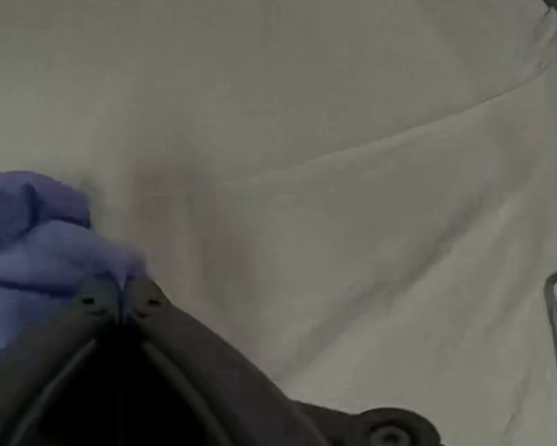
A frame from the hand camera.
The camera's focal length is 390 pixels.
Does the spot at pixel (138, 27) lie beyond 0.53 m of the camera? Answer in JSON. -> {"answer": false}
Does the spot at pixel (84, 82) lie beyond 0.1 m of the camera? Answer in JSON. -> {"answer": true}
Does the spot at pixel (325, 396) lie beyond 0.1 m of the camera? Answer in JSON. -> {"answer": true}
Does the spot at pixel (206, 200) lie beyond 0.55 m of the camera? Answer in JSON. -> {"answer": false}
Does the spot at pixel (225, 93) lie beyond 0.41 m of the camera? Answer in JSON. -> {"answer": false}
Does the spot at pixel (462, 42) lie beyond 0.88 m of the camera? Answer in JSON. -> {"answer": false}
